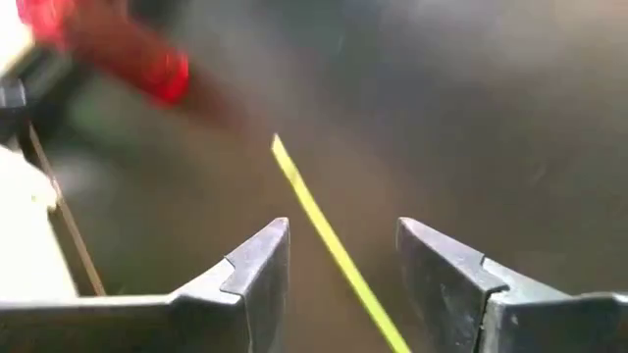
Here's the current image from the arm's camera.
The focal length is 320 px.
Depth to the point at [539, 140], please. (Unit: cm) 21.0
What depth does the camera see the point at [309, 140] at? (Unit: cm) 25.7
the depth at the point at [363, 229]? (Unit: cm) 22.9
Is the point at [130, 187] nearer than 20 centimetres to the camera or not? no
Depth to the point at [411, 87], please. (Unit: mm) 243
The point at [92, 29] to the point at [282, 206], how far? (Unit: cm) 18.5
